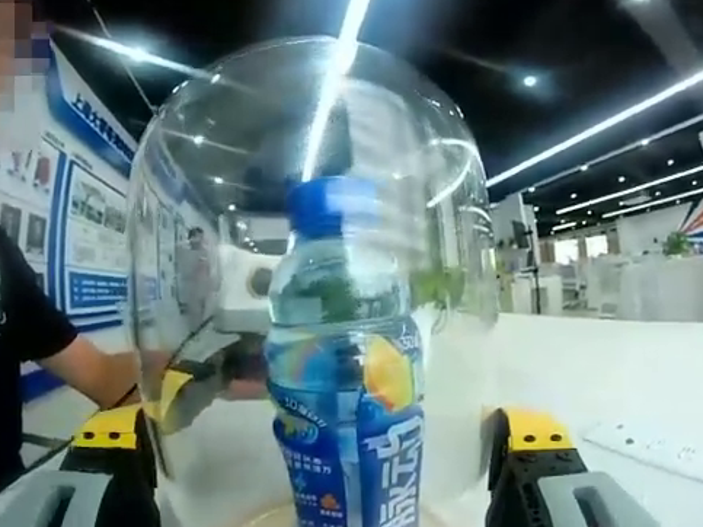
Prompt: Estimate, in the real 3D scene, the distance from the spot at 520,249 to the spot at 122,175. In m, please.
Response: The estimated distance from the spot at 122,175 to the spot at 520,249 is 4.755 m.

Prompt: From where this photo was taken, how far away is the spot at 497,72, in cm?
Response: The estimated depth of the spot at 497,72 from the camera is 217.5 cm.

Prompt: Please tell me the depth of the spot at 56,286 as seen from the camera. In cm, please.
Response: The spot at 56,286 has a depth from the camera of 118.0 cm.

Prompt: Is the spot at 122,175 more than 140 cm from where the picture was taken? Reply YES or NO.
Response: YES.

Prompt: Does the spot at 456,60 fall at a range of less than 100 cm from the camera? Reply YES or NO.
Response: NO.

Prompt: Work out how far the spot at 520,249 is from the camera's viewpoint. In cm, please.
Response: The spot at 520,249 has a depth from the camera of 381.1 cm.

